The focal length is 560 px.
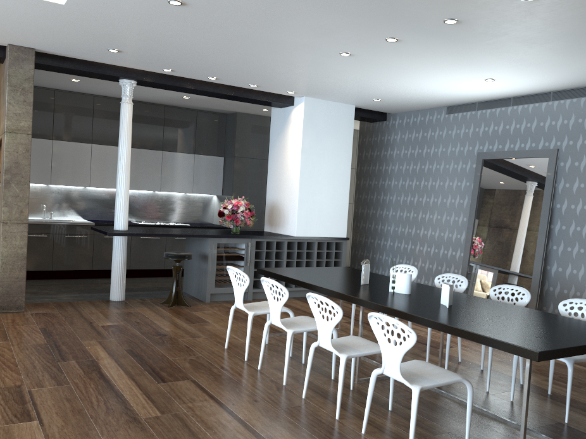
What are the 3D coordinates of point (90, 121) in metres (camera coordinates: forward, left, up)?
(9.26, 3.32, 1.61)

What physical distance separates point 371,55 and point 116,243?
406cm

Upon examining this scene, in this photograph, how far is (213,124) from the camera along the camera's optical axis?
34.0 feet

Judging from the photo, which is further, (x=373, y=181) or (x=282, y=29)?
(x=373, y=181)

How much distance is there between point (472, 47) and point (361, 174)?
484cm

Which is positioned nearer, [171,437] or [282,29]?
[171,437]

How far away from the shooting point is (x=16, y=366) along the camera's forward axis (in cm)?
454

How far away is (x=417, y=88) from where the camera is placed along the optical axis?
7.19 m

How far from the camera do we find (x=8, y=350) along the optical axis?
16.3ft

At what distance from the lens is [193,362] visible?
16.2 feet

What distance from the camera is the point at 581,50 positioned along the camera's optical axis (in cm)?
507

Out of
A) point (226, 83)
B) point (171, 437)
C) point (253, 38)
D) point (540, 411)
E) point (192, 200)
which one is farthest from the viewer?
point (192, 200)

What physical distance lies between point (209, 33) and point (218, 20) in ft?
1.39

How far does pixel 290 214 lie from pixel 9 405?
523 cm

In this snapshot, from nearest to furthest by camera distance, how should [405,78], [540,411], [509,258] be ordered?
1. [540,411]
2. [405,78]
3. [509,258]

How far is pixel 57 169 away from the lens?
9.04 m

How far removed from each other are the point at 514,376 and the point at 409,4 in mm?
2992

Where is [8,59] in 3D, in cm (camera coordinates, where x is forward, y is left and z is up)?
(622, 313, 177)

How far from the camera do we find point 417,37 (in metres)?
5.01

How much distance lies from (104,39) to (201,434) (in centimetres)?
415

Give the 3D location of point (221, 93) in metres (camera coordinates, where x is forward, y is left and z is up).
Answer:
(7.88, 1.01, 1.76)

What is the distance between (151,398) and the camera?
13.2 feet

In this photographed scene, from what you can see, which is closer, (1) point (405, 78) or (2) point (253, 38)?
(2) point (253, 38)
